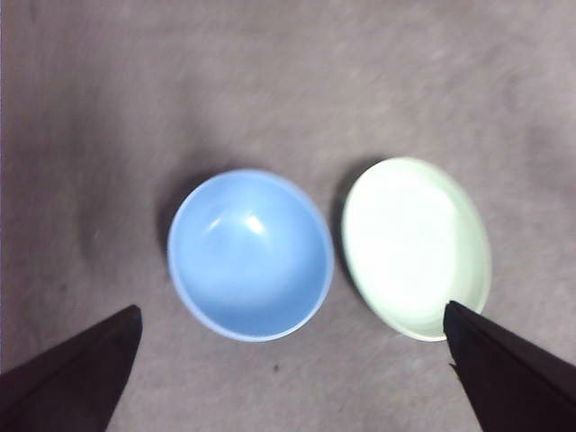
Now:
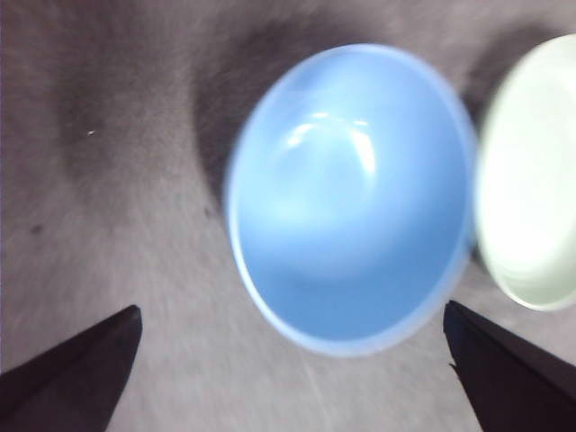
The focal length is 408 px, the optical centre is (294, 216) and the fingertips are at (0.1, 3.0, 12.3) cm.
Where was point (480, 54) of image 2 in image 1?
[340, 178]
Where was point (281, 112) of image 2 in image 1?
[202, 211]
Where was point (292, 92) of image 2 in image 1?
[205, 198]
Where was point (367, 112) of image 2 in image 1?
[256, 209]
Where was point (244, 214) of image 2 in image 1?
[186, 272]
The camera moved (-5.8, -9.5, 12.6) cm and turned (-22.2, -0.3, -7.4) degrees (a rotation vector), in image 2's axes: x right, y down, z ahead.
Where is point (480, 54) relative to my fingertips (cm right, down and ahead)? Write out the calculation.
Same point in image 1: (340, 178)
Lens distortion: small
Without the rotation = (340, 178) rotated by (22.2, 0.3, 7.4) degrees = (364, 11)
Shift in x = 364 - 480 = -116 px
Pixels from centre = 364 - 294 = 70 px
Depth = (focal length * move right - pixels from centre * move ahead) / shift = (408 * (-5.8) - 70 * 12.6) / (-116) = (-2366.4 - 882) / (-116) = -3248.4 / (-116) = 28.0 cm
Right of the camera: about 12.6 cm
Down from the camera: about -11.1 cm
From the fingertips = (right, down, depth) - fingertips = (12.6, -11.1, 28.0) - (0.1, 3.0, 12.3) = (12.5, -14.1, 15.7) cm
Would closing now pinch that exact spot? no
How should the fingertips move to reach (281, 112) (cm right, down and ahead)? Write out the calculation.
Same point in image 1: (202, 211)
Lens distortion: small
Without the rotation = (202, 211) rotated by (22.2, 0.3, 7.4) degrees = (208, 31)
Shift in y = 31 - 112 = -81 px
Pixels from centre = 31 - 216 = -185 px
Depth = (focal length * move down - pixels from centre * move ahead) / shift = (408 * (-9.5) - (-185) * 12.6) / (-81) = (-3876 - (-2331)) / (-81) = -1545 / (-81) = 19.1 cm
Right of the camera = (x - centre x) * depth / focal length = (281 - 294) * 19.1 / 408 = -0.6 cm
Down from the camera = (y - centre y) * depth / focal length = (112 - 216) * 19.1 / 408 = -4.9 cm
From the fingertips = (right, down, depth) - fingertips = (-0.6, -4.9, 19.1) - (0.1, 3.0, 12.3) = (-0.7, -7.9, 6.8) cm
Would closing now pinch that exact spot? no
